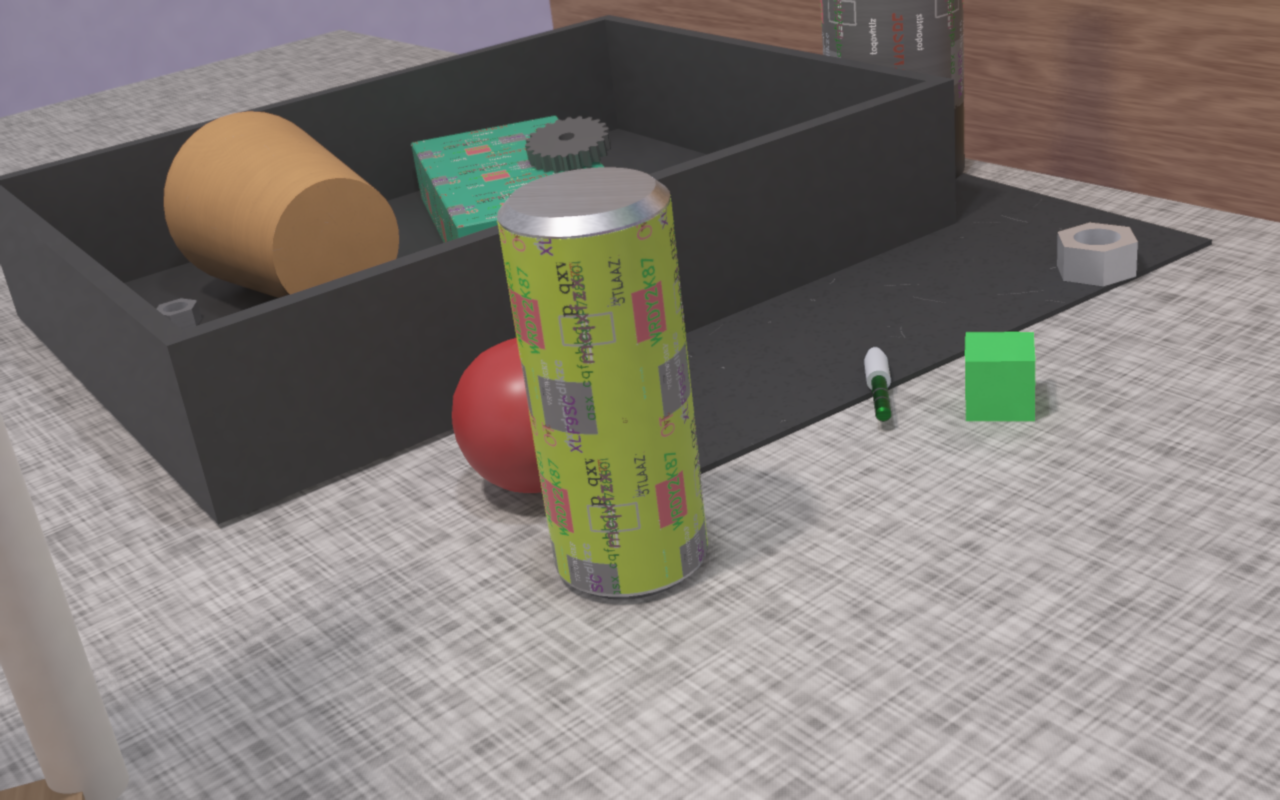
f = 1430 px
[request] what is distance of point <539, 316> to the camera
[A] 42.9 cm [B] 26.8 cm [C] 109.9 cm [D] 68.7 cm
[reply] A
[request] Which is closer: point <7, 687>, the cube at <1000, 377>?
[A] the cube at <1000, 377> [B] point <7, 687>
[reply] B
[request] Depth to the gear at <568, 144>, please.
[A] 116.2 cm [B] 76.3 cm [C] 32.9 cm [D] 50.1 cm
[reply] B
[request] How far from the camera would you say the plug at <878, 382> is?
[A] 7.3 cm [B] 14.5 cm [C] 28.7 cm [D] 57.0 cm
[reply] D
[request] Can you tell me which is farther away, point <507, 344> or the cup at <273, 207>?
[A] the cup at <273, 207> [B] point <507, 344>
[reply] A
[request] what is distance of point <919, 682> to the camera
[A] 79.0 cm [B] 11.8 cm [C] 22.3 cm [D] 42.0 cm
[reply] D
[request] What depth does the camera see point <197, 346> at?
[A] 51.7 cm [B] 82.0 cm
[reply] A
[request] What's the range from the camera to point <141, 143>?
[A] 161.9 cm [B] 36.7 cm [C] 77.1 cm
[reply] C
